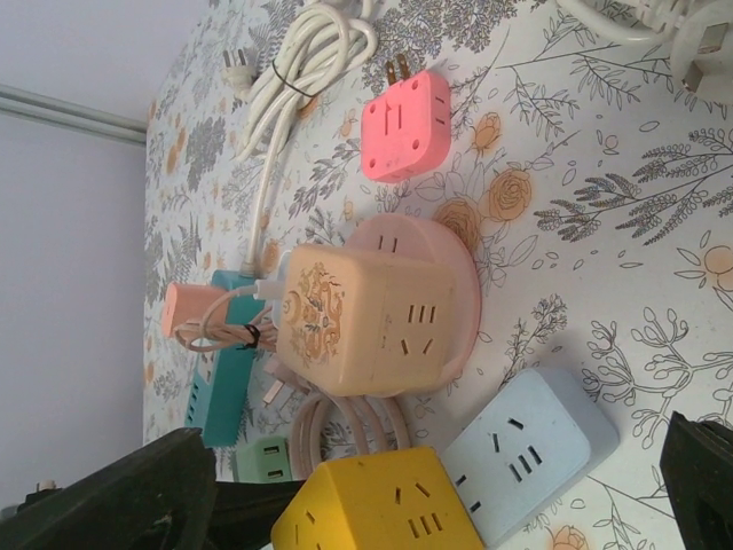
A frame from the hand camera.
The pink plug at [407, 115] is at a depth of 28.5 centimeters.
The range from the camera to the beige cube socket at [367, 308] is 18.8 centimeters.
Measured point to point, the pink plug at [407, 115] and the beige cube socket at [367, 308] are 14.4 centimeters apart.
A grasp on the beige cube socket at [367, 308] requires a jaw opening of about 7.6 centimeters.
